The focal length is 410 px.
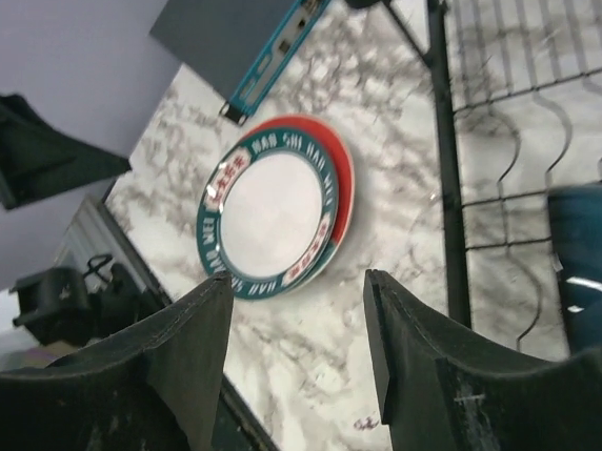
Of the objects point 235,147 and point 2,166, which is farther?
point 235,147

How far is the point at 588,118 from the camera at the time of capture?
0.322m

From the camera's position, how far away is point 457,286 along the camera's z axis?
1.014 ft

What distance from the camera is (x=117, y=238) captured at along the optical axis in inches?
27.18

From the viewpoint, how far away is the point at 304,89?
0.516m

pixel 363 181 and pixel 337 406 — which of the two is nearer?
pixel 337 406

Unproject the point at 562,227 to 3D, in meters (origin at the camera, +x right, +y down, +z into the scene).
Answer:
(0.137, 0.001, 0.209)

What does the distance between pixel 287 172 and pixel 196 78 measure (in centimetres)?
29.9

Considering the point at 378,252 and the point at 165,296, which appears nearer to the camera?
the point at 378,252

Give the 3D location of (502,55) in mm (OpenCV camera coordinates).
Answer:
(189, -160, 376)

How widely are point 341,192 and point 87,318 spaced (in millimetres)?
356

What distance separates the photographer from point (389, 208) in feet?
1.343

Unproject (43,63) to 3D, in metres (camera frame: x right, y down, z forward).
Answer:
(-0.391, -0.246, 0.634)

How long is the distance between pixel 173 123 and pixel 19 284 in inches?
12.52

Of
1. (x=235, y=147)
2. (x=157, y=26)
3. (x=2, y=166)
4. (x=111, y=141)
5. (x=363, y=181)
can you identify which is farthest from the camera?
(x=111, y=141)

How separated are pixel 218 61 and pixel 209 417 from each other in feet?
1.754

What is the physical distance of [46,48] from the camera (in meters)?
0.627

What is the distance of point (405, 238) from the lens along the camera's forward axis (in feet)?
1.287

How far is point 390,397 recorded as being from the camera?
10.1cm

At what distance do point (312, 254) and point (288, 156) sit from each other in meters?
0.129

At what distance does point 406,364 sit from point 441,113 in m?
0.300

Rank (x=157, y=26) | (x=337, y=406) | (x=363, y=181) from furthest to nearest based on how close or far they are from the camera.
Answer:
(x=157, y=26)
(x=363, y=181)
(x=337, y=406)

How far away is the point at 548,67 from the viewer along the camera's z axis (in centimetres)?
34.9
